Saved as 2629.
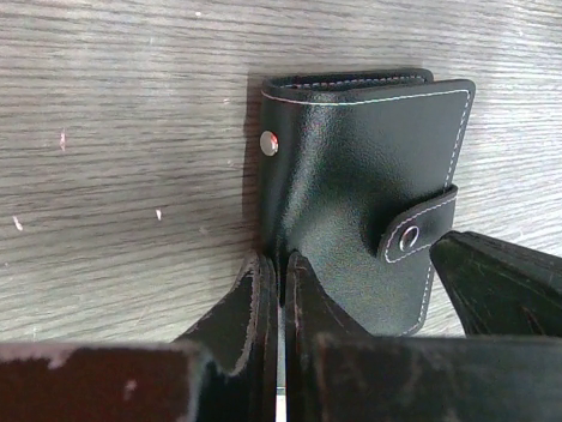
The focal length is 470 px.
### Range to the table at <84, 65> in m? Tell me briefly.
Depth: 0.108 m.

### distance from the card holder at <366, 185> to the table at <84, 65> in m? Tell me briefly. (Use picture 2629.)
0.086 m

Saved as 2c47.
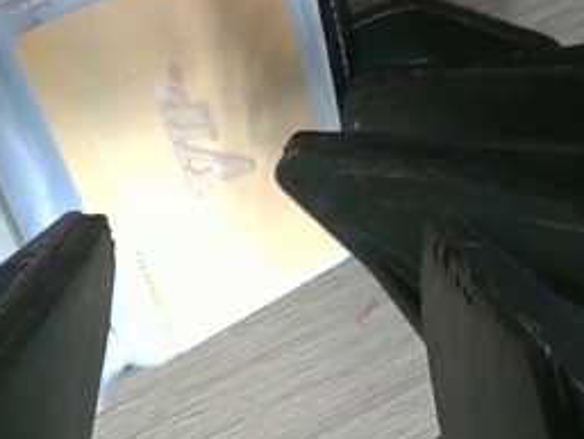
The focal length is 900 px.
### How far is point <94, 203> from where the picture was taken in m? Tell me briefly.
Its depth is about 0.185 m.

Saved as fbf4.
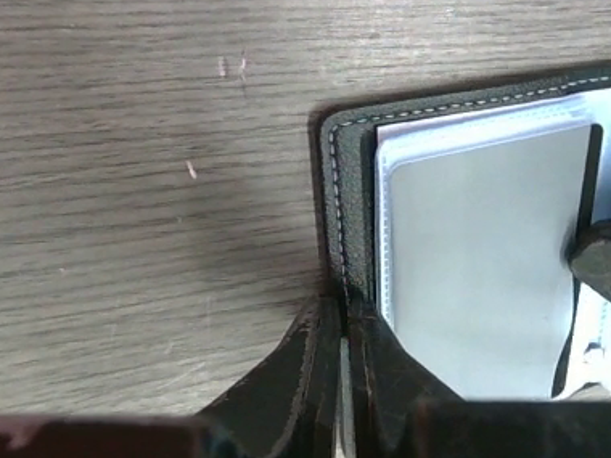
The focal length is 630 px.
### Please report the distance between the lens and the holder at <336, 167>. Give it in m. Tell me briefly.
I'd say 0.134 m.

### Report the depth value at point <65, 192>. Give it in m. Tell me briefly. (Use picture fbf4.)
Looks like 0.123 m.

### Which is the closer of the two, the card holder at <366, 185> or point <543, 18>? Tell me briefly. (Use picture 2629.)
The card holder at <366, 185> is closer.

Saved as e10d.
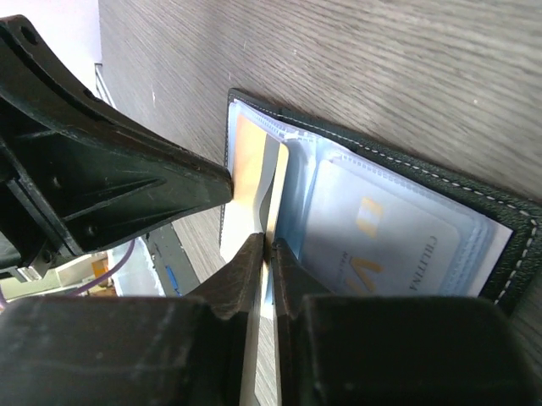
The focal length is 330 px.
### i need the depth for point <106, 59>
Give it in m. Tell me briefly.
The camera is 0.516 m from point <106, 59>.

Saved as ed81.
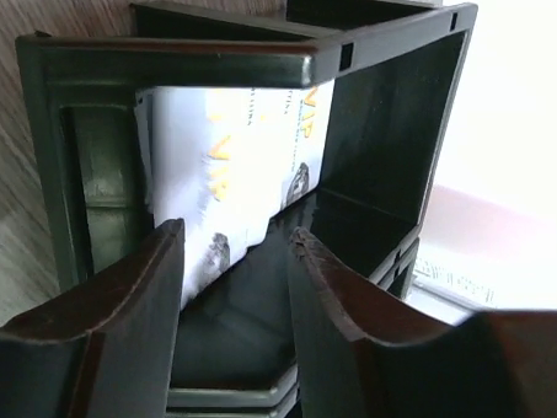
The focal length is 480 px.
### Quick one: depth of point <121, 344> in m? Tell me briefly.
0.075 m or so.

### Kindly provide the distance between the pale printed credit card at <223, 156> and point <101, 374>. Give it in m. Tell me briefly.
Somewhere around 0.121 m.

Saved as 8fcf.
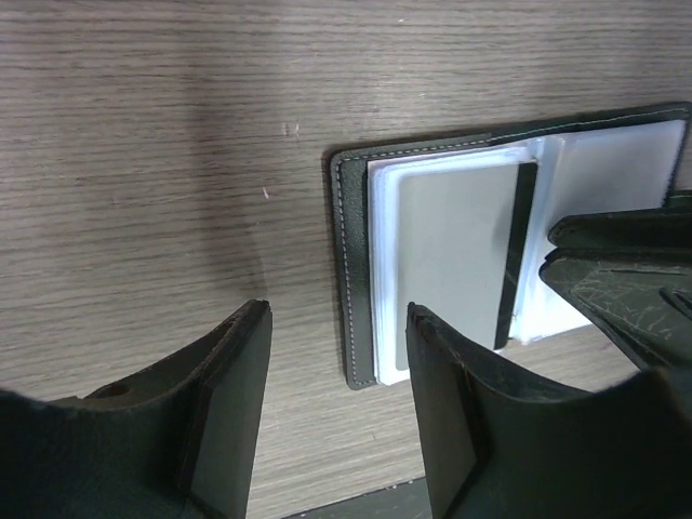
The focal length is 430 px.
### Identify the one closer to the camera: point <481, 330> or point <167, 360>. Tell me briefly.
Point <167, 360>, I think.

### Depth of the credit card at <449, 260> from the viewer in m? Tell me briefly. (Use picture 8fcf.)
The credit card at <449, 260> sits about 0.163 m away.

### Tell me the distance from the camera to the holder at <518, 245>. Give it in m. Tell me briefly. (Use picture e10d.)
It's roughly 0.075 m from the lens.

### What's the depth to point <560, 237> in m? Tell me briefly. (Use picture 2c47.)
0.146 m from the camera.

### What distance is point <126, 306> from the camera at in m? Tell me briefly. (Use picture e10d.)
Roughly 0.034 m.

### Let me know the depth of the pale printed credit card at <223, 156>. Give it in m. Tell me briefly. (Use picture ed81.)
0.178 m.

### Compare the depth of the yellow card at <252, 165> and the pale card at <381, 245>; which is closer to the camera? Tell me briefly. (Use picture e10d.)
It looks like the pale card is nearer.

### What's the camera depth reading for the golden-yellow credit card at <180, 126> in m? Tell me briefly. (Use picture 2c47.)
Somewhere near 0.188 m.

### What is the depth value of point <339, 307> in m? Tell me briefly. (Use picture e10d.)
Point <339, 307> sits about 0.034 m away.

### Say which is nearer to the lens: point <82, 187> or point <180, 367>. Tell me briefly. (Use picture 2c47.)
Pretty sure it's point <82, 187>.

